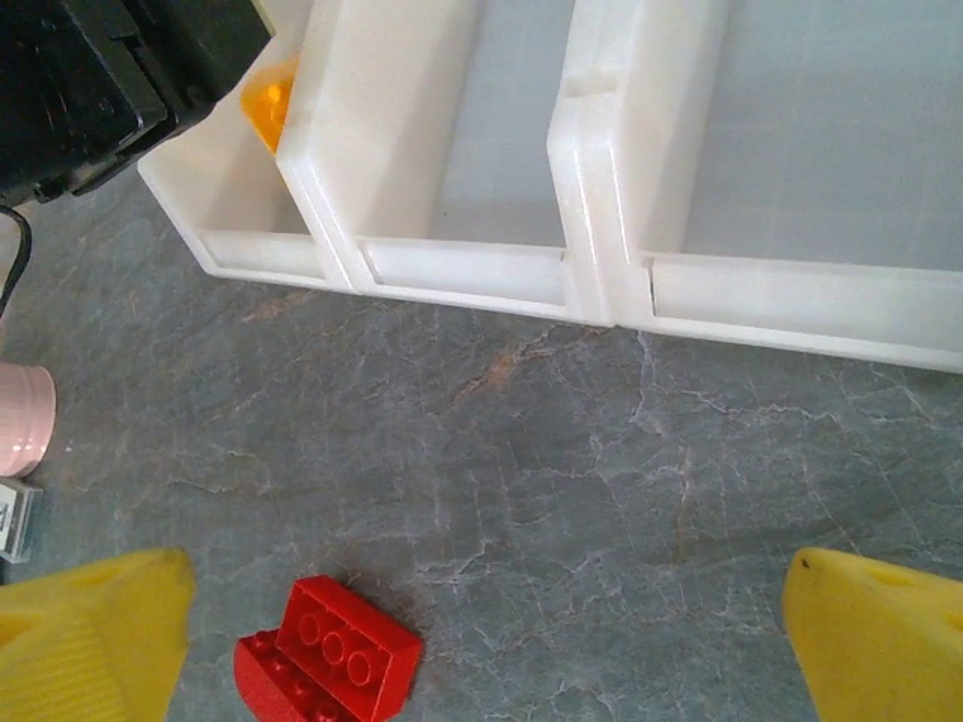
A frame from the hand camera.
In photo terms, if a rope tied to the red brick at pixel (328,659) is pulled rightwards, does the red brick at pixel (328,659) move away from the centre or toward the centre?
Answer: toward the centre
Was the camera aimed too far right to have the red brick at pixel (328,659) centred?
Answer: yes
